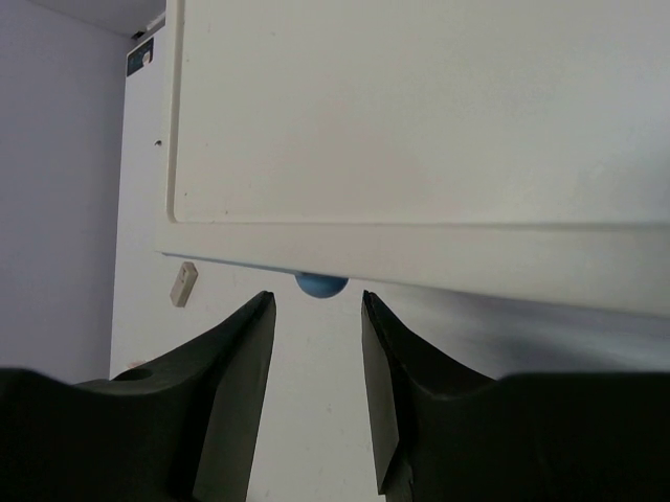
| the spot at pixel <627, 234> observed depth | 4.6 centimeters |
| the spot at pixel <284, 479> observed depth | 34.2 centimeters |
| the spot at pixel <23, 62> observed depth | 59.3 centimeters |
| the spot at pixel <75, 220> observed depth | 66.2 centimeters |
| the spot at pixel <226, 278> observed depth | 41.6 centimeters |
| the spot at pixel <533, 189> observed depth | 5.3 centimeters |
